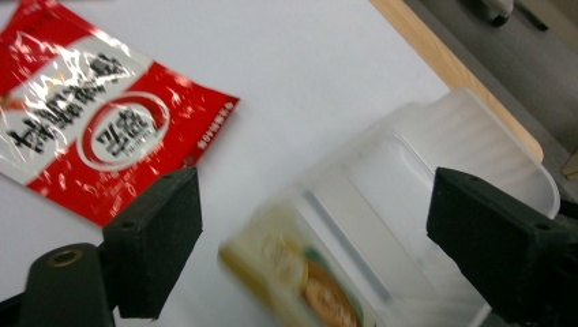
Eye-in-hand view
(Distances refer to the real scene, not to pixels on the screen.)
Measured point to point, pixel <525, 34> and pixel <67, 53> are 2026 mm apart.
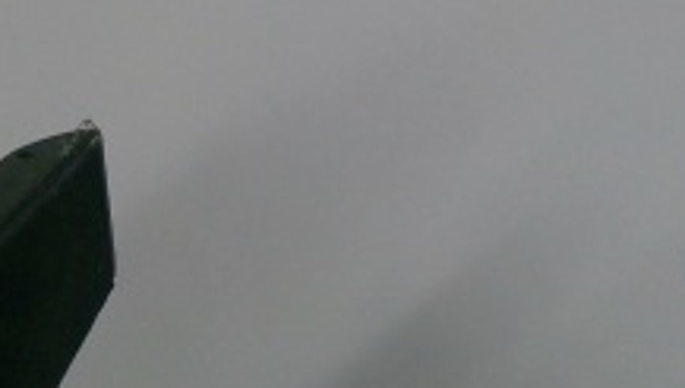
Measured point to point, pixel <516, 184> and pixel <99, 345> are 109 mm apart.
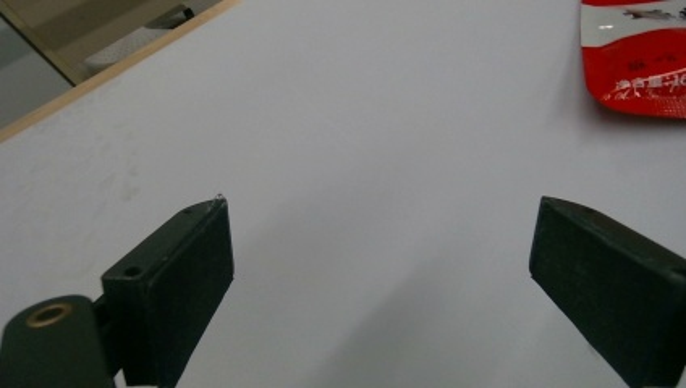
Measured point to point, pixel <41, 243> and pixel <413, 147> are 251 mm apart.
